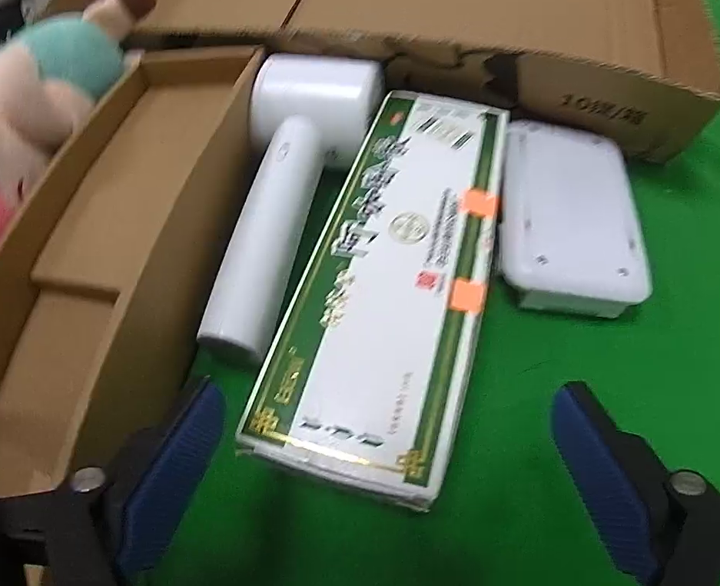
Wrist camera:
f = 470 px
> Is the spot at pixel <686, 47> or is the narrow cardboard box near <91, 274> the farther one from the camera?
The spot at pixel <686, 47>.
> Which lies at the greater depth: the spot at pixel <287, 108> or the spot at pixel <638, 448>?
The spot at pixel <287, 108>.
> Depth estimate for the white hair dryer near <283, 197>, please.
18.1 cm.
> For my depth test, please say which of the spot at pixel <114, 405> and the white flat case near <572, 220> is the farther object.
The white flat case near <572, 220>.
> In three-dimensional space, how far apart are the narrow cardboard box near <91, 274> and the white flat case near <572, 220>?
19.0 cm.
